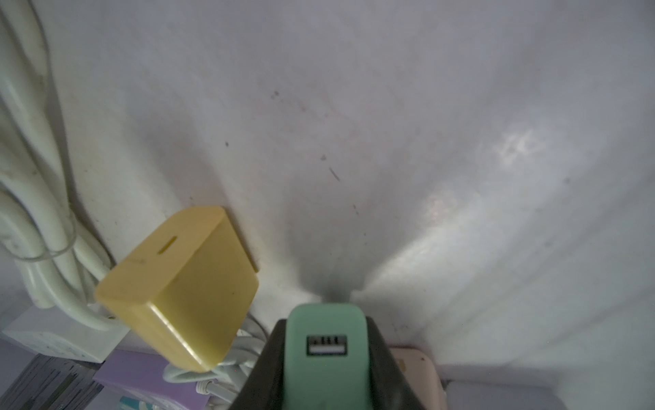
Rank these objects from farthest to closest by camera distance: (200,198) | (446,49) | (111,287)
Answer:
(200,198), (111,287), (446,49)

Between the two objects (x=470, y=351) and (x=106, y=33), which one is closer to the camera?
(x=106, y=33)

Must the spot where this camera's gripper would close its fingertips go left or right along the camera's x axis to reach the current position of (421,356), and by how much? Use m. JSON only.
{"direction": "right", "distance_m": 0.048}

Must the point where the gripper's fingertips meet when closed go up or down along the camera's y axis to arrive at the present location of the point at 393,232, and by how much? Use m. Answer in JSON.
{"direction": "up", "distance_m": 0.040}

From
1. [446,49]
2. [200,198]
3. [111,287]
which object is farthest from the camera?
[200,198]

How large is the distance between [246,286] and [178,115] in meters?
0.068

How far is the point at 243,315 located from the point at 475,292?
3.76 inches

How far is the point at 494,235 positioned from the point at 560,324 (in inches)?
1.99

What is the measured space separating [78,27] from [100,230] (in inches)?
4.40

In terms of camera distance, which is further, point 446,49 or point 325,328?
point 325,328

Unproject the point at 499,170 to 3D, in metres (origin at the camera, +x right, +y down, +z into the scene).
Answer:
(0.047, -0.008, 0.061)

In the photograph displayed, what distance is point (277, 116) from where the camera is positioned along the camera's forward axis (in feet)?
0.224

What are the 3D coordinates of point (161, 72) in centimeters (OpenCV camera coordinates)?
(-4.9, -3.6, 6.9)

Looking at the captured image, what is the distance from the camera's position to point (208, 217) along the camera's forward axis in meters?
0.090

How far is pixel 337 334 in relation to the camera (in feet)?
0.247

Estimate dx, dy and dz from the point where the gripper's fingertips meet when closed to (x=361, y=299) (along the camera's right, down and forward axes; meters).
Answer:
(0.017, -0.008, 0.014)

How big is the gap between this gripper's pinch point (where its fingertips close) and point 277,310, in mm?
49

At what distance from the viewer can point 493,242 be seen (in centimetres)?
7.4

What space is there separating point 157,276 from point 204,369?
0.040m

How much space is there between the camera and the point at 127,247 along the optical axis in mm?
139

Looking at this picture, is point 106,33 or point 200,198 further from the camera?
point 200,198

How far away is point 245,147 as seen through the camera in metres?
0.077

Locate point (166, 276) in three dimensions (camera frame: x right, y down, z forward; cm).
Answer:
(-4.8, 2.1, 7.0)

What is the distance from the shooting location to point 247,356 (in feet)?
0.444

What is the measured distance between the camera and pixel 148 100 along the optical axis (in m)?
0.076

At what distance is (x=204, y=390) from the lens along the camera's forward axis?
235 millimetres
